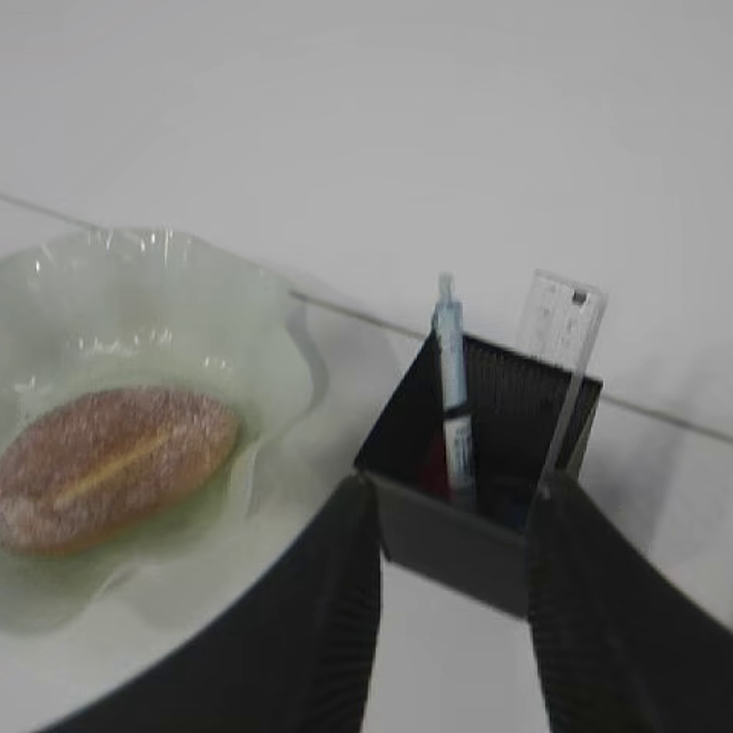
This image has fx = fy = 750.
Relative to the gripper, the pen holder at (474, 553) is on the right.
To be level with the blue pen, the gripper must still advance 168 mm.
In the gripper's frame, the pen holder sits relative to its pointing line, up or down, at 120 mm down.
